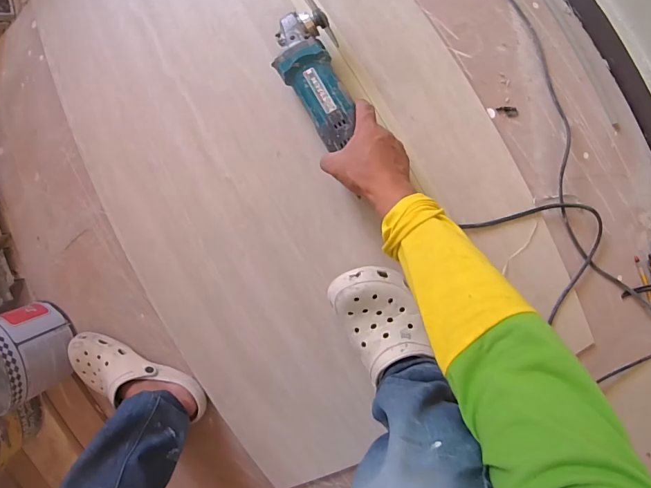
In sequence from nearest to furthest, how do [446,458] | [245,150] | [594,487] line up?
[594,487] → [446,458] → [245,150]

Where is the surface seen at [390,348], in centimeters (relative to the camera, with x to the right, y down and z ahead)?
(8.4, 13.5, 54.1)

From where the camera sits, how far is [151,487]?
50.8 cm

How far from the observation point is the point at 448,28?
0.56 metres

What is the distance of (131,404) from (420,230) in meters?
0.48

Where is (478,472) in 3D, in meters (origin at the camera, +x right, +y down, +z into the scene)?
(0.100, 0.152, 0.241)

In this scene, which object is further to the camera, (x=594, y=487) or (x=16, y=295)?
(x=16, y=295)

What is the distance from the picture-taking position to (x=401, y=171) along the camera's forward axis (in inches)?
19.43

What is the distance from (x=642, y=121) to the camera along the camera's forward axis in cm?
52.5

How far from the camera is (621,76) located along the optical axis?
1.680 feet

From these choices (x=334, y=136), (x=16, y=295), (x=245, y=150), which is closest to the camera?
(x=334, y=136)

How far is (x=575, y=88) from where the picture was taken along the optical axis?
0.54 meters

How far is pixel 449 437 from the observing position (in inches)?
11.03

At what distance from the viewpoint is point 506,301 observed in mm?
331

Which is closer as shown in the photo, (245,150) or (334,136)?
(334,136)

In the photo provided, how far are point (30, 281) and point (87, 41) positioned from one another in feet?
1.60

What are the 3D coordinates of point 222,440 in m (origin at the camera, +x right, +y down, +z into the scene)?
(-0.186, 0.353, 0.695)

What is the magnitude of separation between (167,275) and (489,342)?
508 mm

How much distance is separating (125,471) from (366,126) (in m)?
0.55

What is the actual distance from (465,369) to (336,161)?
292 mm

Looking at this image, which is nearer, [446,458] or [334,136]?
[446,458]

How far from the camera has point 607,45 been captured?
49.7 cm

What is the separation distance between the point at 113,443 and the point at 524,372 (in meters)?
0.54
